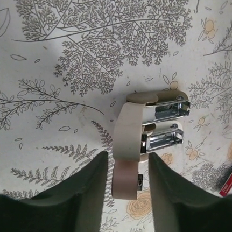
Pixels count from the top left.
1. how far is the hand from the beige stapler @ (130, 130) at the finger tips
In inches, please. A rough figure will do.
1 inch.
